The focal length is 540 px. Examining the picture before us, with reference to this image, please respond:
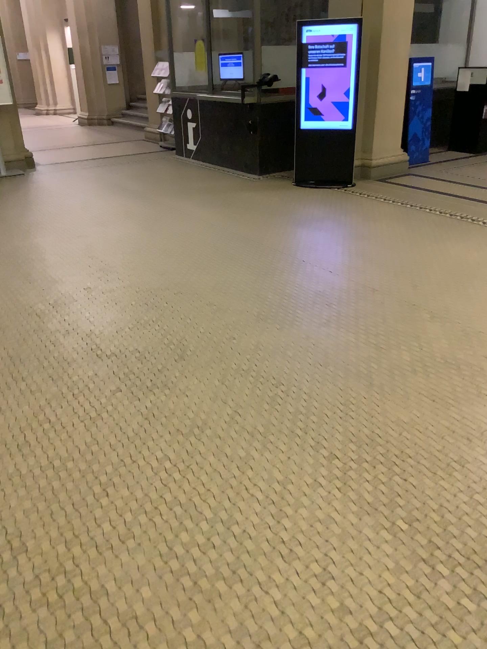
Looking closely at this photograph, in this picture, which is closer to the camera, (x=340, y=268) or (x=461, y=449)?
(x=461, y=449)

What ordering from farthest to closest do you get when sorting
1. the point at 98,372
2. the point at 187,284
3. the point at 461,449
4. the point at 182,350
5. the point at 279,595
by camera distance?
the point at 187,284, the point at 182,350, the point at 98,372, the point at 461,449, the point at 279,595

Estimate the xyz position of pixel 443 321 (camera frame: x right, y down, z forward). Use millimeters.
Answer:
(1219, 28, 3254)

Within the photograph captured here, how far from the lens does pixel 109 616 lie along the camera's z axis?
156cm

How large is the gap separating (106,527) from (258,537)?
0.53m

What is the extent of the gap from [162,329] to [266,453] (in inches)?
50.8

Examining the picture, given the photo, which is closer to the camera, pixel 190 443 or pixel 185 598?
pixel 185 598

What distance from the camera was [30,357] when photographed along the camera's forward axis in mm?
2965

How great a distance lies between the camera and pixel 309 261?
168 inches

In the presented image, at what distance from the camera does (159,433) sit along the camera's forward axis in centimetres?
233

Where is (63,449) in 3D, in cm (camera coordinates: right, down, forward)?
(-75, 55, 225)

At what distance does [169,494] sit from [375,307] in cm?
200

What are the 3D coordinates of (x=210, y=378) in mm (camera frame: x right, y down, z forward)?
(-162, 307, 2740)

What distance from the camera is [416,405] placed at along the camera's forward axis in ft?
8.10

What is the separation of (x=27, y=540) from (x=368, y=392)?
62.1 inches

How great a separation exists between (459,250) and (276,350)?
227cm

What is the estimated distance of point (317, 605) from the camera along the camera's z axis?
61.9 inches

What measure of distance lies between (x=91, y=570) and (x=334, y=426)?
45.1 inches

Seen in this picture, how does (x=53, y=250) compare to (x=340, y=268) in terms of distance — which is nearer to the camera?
(x=340, y=268)

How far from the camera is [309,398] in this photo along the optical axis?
2.56 metres

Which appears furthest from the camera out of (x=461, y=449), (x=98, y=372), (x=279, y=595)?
(x=98, y=372)

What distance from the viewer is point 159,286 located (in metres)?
3.86

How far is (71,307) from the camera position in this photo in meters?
3.58
